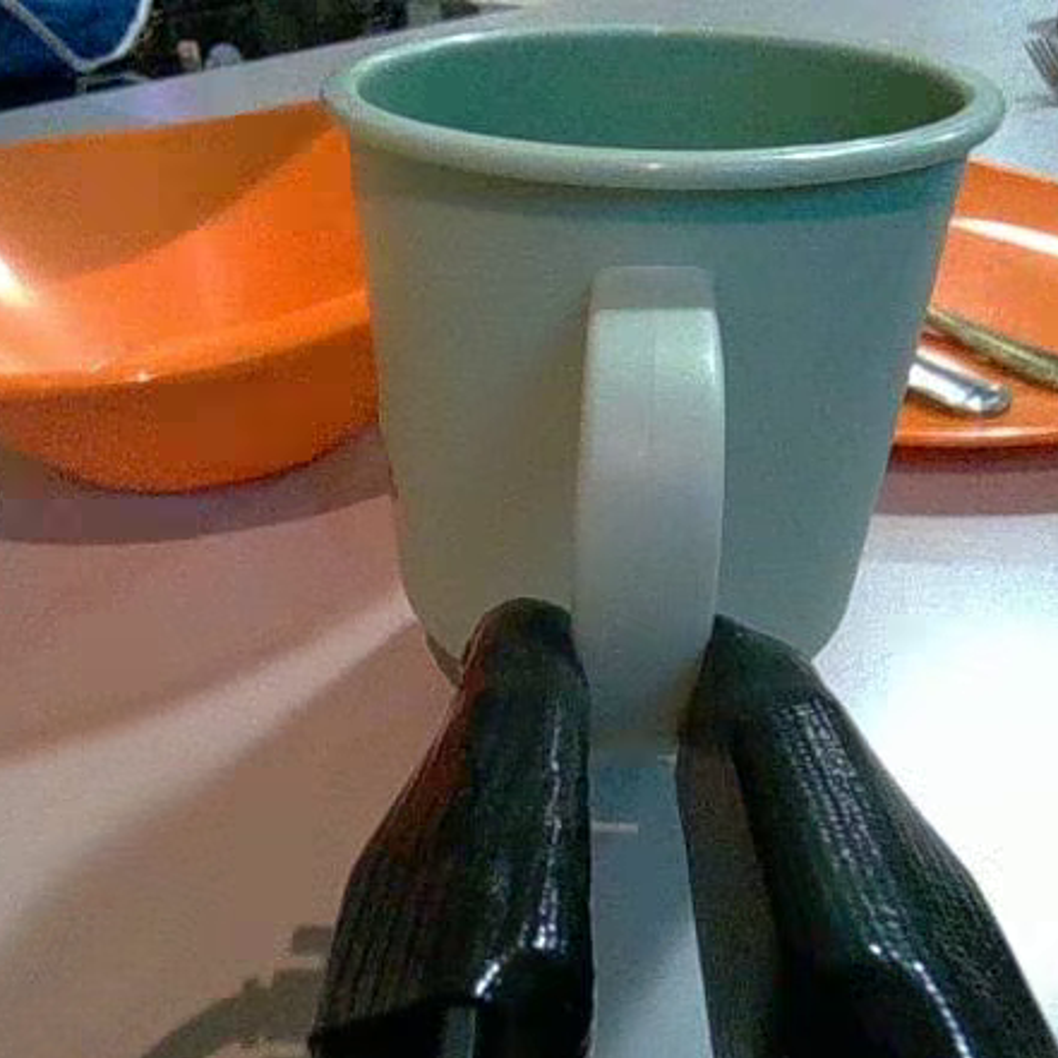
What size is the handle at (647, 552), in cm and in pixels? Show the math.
Actual size ≈ 4.8 cm
Edge pixels: (641, 737), (657, 267)
Size in pixels = √((657 − 641)² + (737 − 267)²) = 470 px
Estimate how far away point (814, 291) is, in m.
0.109
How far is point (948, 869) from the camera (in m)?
0.064
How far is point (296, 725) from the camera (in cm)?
17.0
